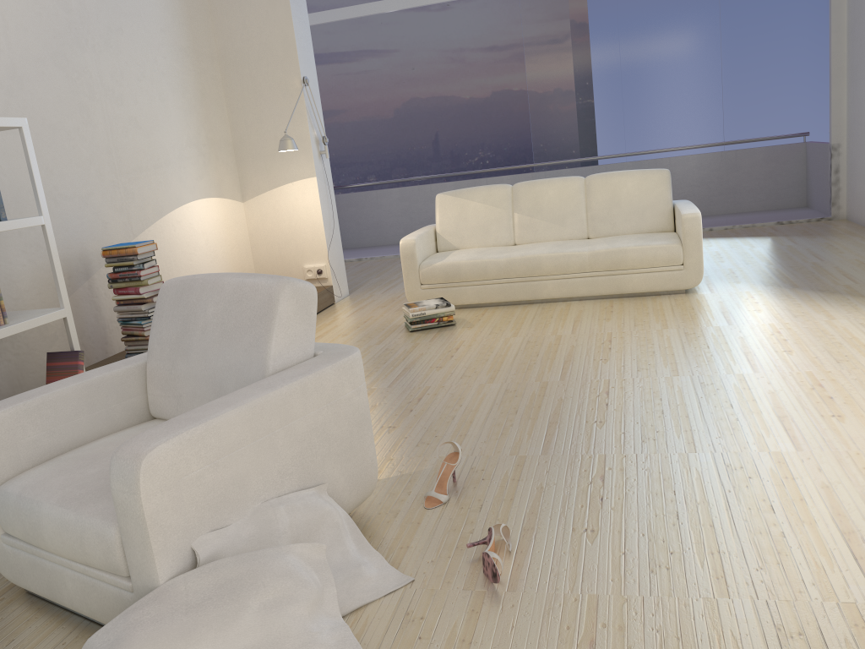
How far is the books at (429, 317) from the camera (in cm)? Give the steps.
Endpoints: (405, 320), (454, 315)
True span ≈ 34.1 cm
Span in the image = √((454 − 405)² + (320 − 315)²) = 49 px
Focal length ≈ 750 px
Distance from the camera = focal length × true span / span in the image = 750 × 34.1 / 49 = 521.9 cm
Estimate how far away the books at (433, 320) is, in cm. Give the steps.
Endpoints: (407, 323), (454, 317)
True span ≈ 32.7 cm
Span in the image = √((454 − 407)² + (323 − 317)²) = 47 px
Distance from the camera = focal length × true span / span in the image = 750 × 32.7 / 47 = 521.8 cm
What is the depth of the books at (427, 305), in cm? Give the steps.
Endpoints: (404, 311), (450, 303)
True span ≈ 32.6 cm
Span in the image = √((450 − 404)² + (311 − 303)²) = 47 px
Distance from the camera = focal length × true span / span in the image = 750 × 32.6 / 47 = 520.2 cm
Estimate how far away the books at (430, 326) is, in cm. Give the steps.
Endpoints: (405, 327), (454, 324)
True span ≈ 34.4 cm
Span in the image = √((454 − 405)² + (327 − 324)²) = 49 px
Distance from the camera = focal length × true span / span in the image = 750 × 34.4 / 49 = 526.5 cm
